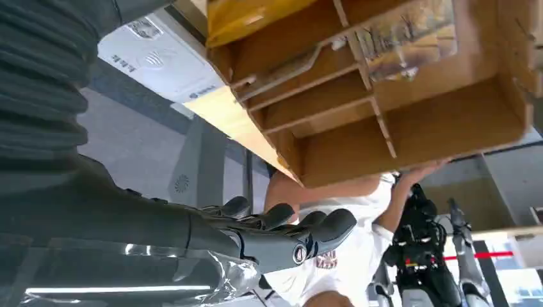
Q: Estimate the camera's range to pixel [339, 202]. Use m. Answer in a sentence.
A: The depth of pixel [339, 202] is 0.845 m.
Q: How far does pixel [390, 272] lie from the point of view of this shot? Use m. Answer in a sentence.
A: In camera coordinates, pixel [390, 272] has a depth of 1.858 m.
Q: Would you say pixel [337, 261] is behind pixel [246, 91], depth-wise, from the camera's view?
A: yes
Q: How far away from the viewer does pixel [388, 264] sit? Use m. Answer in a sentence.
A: Pixel [388, 264] appears at a camera distance of 1.853 m.
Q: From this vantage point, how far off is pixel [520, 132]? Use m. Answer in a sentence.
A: In camera coordinates, pixel [520, 132] has a depth of 0.216 m.
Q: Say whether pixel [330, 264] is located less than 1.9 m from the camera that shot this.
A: yes
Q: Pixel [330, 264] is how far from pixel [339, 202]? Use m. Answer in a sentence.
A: Measured in 3D, the distance from pixel [339, 202] to pixel [330, 264] is 0.187 m.
